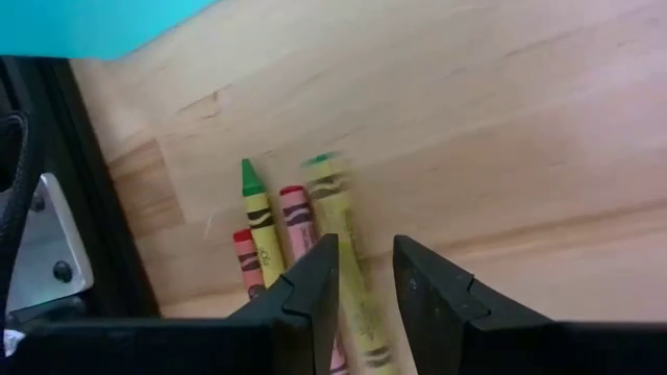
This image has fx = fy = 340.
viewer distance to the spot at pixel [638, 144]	86 mm
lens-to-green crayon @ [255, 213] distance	122 mm
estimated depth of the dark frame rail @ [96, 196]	142 mm
